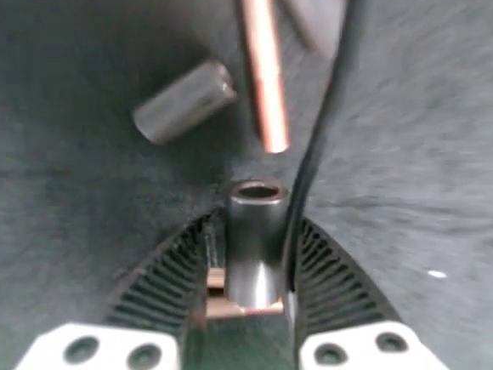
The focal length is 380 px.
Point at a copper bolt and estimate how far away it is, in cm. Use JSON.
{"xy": [260, 64], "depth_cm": 15.5}
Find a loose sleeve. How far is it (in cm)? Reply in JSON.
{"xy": [184, 102], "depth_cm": 15.6}
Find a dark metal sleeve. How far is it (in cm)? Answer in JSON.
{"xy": [254, 252], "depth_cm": 11.4}
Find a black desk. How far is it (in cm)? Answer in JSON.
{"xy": [434, 175], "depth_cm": 16.2}
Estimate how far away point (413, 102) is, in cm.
15.4
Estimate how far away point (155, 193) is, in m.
0.18
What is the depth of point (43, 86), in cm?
17.3
